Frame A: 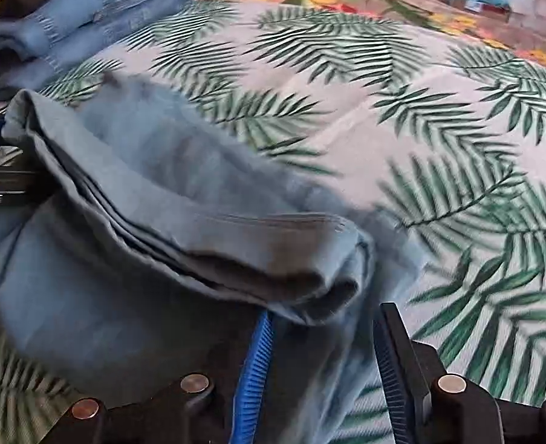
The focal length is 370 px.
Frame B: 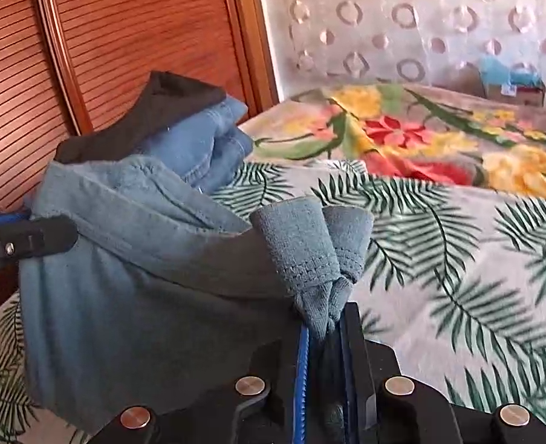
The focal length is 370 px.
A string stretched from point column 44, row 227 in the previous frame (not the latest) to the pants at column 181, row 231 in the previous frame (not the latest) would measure 7.7 cm.
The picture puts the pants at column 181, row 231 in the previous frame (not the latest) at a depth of 14.2 cm.
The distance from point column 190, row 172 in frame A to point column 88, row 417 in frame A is 14.5 cm.
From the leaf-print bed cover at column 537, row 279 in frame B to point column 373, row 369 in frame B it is 27.0 cm.
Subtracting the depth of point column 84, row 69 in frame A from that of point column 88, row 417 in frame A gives -25.1 cm.
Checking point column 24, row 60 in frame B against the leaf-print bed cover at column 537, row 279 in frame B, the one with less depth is the leaf-print bed cover at column 537, row 279 in frame B.
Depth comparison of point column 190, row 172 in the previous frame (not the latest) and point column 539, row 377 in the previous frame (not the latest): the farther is point column 190, row 172 in the previous frame (not the latest).
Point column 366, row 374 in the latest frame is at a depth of 8.2 cm.
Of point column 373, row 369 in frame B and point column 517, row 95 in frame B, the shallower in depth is point column 373, row 369 in frame B.
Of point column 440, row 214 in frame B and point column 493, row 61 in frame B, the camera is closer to point column 440, row 214 in frame B.
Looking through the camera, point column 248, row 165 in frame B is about 52.9 cm away.
